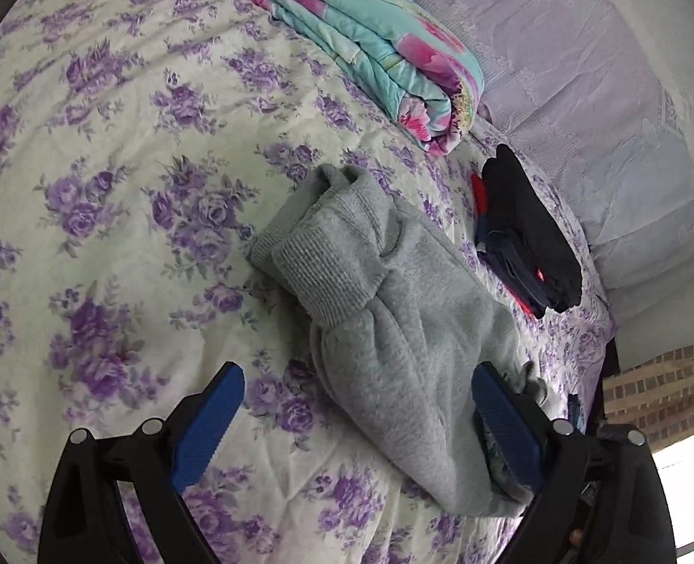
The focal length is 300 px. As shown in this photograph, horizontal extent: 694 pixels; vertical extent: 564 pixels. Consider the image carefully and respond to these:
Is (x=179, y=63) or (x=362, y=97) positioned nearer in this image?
(x=179, y=63)

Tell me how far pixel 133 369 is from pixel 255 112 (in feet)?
0.642

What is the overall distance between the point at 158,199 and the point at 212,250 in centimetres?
4.3

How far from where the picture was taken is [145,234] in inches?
4.79

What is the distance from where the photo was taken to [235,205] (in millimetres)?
167

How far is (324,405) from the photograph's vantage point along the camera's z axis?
0.156 m

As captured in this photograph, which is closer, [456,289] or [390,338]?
[390,338]

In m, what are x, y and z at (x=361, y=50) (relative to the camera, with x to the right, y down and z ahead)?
(0.016, -0.301, 0.299)

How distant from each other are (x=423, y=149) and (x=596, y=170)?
60.0 centimetres

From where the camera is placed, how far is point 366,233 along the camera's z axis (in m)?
0.146

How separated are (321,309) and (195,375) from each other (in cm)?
6.7

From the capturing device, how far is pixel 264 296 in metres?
0.159

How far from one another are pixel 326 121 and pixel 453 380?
249 millimetres

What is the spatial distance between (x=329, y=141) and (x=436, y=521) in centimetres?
34.9

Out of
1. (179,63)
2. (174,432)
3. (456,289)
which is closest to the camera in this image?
(174,432)

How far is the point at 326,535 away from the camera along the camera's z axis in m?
0.118

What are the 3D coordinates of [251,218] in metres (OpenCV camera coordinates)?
(-0.059, -0.039, 0.171)

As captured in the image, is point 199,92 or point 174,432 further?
point 199,92

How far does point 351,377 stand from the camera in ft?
0.379

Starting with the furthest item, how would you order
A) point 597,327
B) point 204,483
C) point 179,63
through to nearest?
point 597,327
point 179,63
point 204,483

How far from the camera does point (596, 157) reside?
1.717 feet

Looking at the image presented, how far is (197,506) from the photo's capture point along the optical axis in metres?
0.090

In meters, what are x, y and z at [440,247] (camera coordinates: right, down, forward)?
(0.072, -0.027, 0.223)
